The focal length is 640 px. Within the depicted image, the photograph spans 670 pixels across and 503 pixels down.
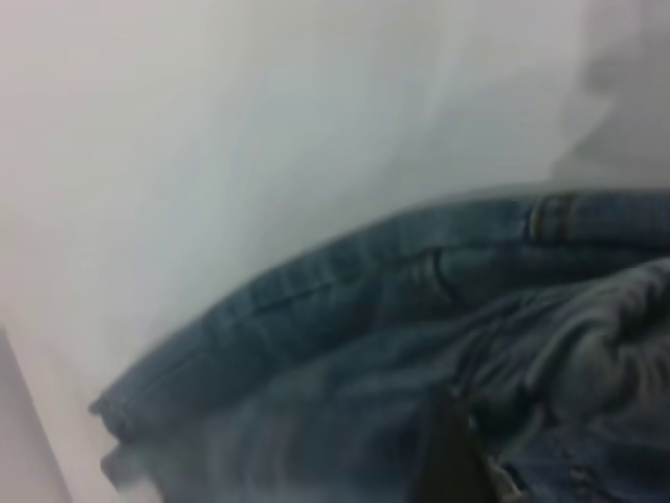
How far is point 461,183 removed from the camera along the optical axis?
203 millimetres

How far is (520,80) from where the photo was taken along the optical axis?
17.4 cm

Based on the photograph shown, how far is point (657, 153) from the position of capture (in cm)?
16.5
